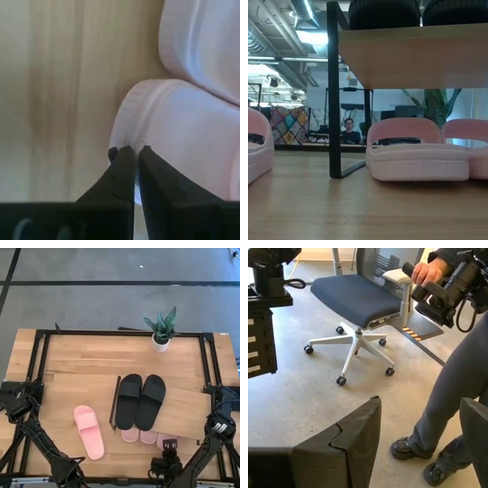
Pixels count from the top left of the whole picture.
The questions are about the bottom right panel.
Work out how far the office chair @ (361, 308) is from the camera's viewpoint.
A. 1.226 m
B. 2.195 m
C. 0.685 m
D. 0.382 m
A
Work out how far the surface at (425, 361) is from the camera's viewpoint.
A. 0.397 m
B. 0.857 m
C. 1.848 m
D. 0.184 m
C
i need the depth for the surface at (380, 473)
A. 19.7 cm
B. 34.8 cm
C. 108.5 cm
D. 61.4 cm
C
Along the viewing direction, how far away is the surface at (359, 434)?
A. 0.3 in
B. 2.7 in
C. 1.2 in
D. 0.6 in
B
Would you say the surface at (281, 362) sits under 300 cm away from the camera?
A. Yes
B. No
A
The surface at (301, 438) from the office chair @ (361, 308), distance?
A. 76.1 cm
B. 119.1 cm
A
